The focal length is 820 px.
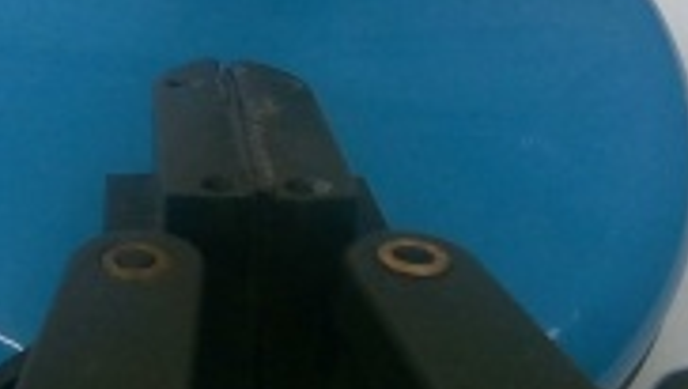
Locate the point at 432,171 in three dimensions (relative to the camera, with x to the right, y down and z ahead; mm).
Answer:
(12, -3, 124)

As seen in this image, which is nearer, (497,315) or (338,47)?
(497,315)

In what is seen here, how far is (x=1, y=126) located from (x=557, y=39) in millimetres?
89

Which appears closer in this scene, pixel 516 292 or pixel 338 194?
pixel 338 194

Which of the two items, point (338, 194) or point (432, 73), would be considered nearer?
point (338, 194)

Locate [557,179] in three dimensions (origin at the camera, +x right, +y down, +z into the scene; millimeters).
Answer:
(30, -2, 127)

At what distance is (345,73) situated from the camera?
13.0cm

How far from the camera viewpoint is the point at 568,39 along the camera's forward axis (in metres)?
0.14

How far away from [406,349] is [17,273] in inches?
2.55

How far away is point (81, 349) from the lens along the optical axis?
2.36 inches

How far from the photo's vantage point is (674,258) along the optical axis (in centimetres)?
12.8

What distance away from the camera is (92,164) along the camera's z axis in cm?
11.7

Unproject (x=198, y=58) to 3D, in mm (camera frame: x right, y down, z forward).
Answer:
(-23, -22, 128)

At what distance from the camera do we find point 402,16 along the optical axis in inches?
5.42

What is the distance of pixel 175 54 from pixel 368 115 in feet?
0.10

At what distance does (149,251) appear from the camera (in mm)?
72

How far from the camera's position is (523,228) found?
0.12 meters

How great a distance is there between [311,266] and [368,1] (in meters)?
0.07

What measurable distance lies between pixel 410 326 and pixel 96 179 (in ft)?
0.21

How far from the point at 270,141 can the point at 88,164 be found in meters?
0.04

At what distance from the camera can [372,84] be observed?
0.13 meters
